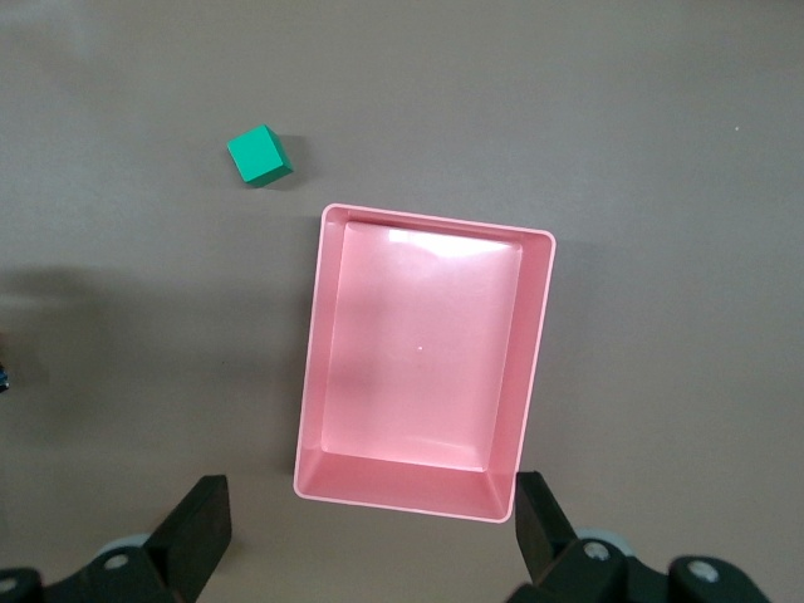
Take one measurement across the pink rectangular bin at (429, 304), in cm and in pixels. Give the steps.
Real size ≈ 24.5 cm
Edges: (308, 349), (532, 378)
Apparent size = sqrt((532 - 308)^2 + (378 - 349)^2) = 226 px
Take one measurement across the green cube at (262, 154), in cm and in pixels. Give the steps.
Real size ≈ 5.7 cm
Edges: (237, 168), (282, 145)
Apparent size = sqrt((282 - 237)^2 + (168 - 145)^2) = 51 px
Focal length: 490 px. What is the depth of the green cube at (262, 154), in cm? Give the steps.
Depth = focal length * real size / apparent size = 490 * 5.7 / 51 = 54.8 cm
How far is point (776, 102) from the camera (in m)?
0.573
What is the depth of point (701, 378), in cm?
61.2
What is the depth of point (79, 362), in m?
0.625
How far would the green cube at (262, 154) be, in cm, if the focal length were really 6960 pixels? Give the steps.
Depth = focal length * real size / apparent size = 6960 * 5.7 / 51 = 777.9 cm
